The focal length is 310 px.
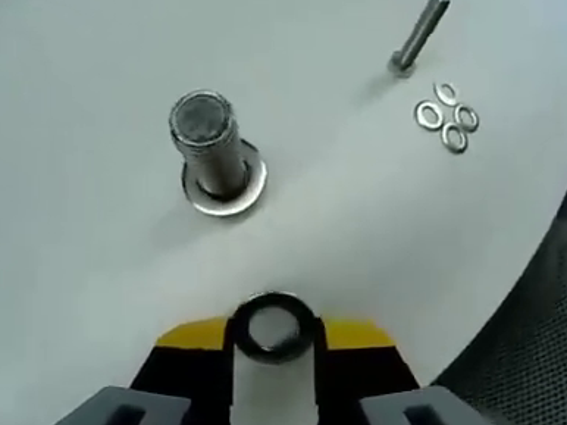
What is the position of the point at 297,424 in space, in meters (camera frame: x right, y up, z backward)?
(0.008, -0.105, -0.128)

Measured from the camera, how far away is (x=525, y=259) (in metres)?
0.15

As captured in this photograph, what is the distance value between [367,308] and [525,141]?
0.534ft

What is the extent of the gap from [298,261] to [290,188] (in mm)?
34

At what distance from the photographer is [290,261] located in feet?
0.47

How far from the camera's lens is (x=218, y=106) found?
0.08m

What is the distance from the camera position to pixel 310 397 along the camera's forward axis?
13.1cm

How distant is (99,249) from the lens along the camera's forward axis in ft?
0.45

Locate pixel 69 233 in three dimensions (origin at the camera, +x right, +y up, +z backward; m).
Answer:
(-0.111, -0.014, -0.135)

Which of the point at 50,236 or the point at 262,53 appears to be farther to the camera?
the point at 262,53

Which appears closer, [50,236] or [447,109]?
[50,236]

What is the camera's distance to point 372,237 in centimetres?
14.7

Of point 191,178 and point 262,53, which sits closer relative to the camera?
point 191,178

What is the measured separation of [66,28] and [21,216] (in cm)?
14.1

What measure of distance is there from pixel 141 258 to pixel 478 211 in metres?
0.18

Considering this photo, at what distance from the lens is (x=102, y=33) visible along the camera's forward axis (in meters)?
0.16

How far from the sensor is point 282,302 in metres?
0.14

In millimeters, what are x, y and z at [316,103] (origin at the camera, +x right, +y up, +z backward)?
(18, 58, -158)

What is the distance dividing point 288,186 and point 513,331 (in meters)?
0.17

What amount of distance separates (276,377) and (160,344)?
0.229ft

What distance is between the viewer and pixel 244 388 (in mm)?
130
